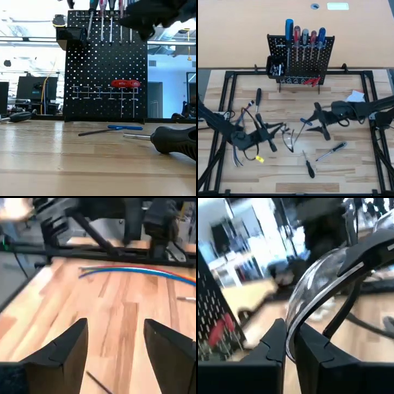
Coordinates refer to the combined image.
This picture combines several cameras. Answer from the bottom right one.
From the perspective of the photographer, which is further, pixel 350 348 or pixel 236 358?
pixel 236 358

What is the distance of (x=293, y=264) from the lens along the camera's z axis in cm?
28.4

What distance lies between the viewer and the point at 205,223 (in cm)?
389.4

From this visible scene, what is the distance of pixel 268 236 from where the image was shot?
13.133 ft

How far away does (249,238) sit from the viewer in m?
4.05

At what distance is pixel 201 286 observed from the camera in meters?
0.41

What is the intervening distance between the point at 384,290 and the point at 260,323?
1.423 ft

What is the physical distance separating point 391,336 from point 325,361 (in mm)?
427

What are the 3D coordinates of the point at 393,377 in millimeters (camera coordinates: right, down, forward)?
(19, 17, 38)

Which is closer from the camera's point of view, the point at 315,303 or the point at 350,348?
the point at 315,303

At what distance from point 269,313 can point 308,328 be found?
2.066 feet

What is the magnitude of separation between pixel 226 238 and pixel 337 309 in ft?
13.28

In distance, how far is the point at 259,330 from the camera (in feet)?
2.01

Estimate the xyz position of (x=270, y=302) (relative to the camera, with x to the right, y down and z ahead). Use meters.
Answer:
(-0.117, 0.028, 0.790)

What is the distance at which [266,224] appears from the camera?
393.6 centimetres

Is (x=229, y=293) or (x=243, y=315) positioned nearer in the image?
(x=243, y=315)

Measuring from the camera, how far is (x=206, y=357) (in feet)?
1.31
